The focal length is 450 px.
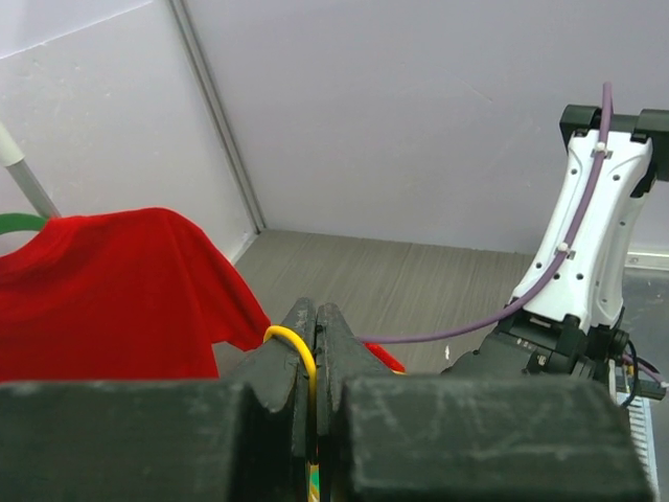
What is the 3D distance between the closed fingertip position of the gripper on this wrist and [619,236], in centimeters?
47.4

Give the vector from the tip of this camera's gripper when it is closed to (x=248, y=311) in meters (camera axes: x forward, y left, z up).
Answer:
(0.572, 0.132, -0.078)

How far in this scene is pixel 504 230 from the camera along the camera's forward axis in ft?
3.123

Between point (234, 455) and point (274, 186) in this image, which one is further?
point (274, 186)

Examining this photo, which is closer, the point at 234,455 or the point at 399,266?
the point at 234,455

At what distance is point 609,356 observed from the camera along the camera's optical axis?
58.9 centimetres

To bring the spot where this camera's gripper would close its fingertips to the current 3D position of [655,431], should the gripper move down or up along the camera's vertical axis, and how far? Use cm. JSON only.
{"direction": "down", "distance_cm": 22.2}

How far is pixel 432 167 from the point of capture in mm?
926

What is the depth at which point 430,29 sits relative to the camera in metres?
0.765

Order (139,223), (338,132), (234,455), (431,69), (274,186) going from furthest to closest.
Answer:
(274,186) > (338,132) > (431,69) > (139,223) > (234,455)

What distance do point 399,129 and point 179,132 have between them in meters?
0.461

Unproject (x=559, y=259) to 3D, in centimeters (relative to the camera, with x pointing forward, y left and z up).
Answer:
(39.3, -19.3, -0.8)

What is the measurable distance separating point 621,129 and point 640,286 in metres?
0.498

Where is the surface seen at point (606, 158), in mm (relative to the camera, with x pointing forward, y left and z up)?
(404, -240, 82)

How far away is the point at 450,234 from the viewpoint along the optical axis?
1.012 m

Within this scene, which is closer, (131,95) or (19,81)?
(19,81)

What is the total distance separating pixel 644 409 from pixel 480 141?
1.651 feet

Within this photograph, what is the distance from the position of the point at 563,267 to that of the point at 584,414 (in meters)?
0.404

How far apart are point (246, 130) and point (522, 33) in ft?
1.976

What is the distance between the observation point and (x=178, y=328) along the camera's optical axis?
0.655 m

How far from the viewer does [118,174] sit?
826 mm

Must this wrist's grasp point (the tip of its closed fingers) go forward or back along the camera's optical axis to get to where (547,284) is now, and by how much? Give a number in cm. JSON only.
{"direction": "forward", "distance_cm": 24.8}

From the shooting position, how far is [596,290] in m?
0.411

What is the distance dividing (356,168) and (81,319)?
2.061ft

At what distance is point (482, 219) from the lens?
3.134 ft

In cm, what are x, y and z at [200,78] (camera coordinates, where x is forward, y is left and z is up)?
(97.8, 29.5, 37.6)

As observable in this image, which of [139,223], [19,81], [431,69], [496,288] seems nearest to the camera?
[139,223]
